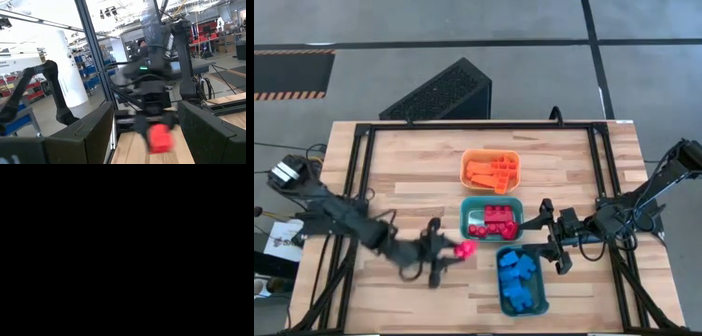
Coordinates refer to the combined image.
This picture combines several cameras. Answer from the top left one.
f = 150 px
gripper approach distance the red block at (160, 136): 5.3 in
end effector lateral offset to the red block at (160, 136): 1.7 in to the right
